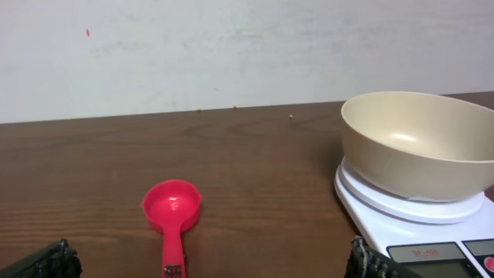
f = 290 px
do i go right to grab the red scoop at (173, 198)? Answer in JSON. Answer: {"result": false}
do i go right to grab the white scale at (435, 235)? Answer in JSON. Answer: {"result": true}
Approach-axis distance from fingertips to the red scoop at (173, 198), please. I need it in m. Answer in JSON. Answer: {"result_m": 0.215}
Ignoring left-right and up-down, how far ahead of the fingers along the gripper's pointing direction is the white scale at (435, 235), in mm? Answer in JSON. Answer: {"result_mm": 142}
